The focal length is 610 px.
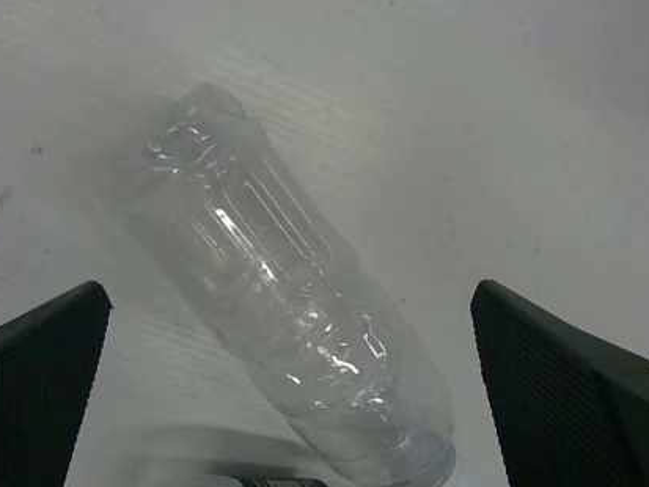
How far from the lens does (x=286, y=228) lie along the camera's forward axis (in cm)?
26.9

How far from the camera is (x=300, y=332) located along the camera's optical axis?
27.6 cm

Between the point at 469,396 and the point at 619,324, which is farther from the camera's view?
the point at 619,324

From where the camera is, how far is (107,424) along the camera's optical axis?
0.253m

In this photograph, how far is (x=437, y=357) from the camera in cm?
30.2

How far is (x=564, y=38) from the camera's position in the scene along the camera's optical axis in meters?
0.304

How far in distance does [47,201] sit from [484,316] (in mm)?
177

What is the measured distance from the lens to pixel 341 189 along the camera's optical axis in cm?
27.5

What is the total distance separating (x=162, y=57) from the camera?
9.56 inches

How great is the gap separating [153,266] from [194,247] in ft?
0.060

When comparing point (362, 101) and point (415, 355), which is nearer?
point (362, 101)

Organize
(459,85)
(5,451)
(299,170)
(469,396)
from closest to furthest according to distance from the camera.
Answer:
(5,451) → (299,170) → (459,85) → (469,396)

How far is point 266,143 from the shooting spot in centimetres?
26.1

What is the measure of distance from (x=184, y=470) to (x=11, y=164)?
0.479ft

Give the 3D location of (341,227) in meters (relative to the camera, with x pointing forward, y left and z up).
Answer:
(0.277, -0.008, 0.008)

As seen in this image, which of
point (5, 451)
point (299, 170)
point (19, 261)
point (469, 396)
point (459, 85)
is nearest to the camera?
point (5, 451)

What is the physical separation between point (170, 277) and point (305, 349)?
69mm

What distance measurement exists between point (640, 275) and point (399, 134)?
16.6cm

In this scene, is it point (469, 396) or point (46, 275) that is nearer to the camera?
point (46, 275)

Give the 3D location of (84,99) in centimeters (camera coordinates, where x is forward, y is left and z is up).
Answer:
(23.5, 9.4, 5.6)

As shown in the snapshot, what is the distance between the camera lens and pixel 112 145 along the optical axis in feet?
0.790

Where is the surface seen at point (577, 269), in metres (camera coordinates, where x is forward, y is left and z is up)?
(0.324, -0.133, -0.014)

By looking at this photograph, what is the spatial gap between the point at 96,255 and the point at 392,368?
0.470ft
